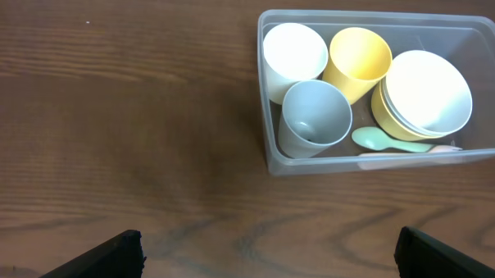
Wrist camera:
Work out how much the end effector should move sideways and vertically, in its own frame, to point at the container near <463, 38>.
10.7in right and 1.9in up

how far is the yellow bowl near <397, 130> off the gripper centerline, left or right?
6.8in right

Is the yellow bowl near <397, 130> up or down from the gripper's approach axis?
down

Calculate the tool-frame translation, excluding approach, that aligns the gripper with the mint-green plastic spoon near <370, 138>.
5.7in right and 2.9in down

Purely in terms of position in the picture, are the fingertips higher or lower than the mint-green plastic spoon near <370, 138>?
lower

